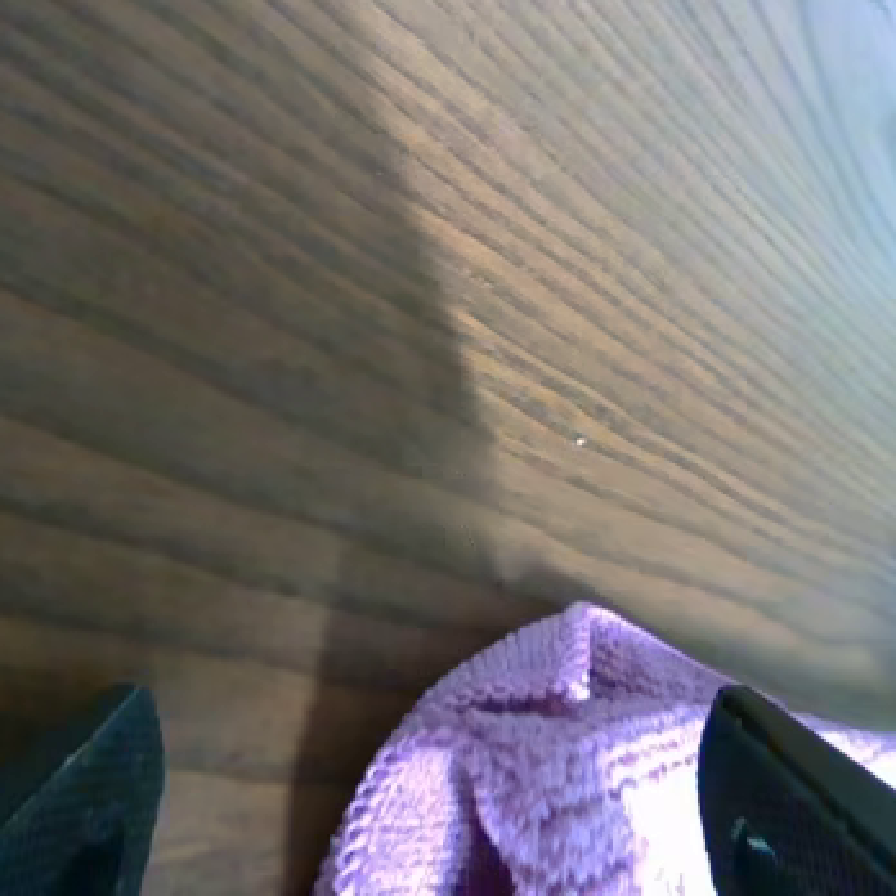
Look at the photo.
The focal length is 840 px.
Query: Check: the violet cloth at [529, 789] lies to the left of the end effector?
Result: no
